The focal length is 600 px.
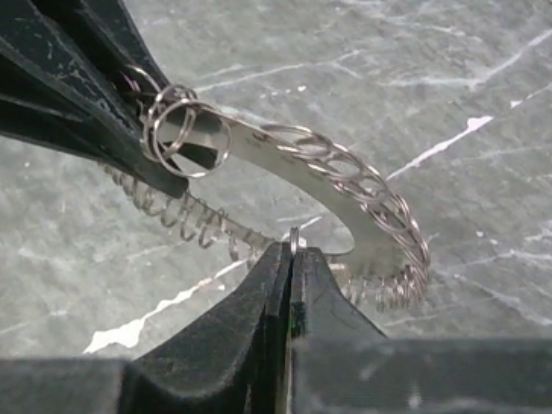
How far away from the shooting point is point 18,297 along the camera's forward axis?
1.307ft

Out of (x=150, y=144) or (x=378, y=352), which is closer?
(x=378, y=352)

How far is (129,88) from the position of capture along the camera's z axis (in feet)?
0.619

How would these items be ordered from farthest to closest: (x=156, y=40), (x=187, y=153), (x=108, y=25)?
(x=156, y=40), (x=187, y=153), (x=108, y=25)

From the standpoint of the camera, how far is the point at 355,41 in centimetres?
48.0

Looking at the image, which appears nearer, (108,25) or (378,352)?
(378,352)

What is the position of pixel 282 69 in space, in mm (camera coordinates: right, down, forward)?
(6, -110, 470)

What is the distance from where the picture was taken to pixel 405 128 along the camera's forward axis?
0.439m

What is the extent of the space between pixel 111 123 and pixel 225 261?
0.741 feet

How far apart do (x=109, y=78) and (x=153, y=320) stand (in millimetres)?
227

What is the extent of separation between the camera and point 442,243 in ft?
1.302

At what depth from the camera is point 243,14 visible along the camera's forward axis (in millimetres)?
499

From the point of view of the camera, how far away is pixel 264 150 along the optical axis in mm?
183

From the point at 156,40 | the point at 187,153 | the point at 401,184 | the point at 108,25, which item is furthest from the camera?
the point at 156,40

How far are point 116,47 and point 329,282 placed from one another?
109 millimetres

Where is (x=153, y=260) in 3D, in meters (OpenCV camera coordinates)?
(-0.080, 0.035, 0.405)

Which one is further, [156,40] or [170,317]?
[156,40]

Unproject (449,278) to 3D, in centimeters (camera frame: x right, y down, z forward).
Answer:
(11.4, 4.7, 38.6)

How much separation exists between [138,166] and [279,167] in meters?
0.049

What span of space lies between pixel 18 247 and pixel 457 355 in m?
0.423

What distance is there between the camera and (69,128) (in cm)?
20.4

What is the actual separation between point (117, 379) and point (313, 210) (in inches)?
15.00

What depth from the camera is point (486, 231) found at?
0.399 meters
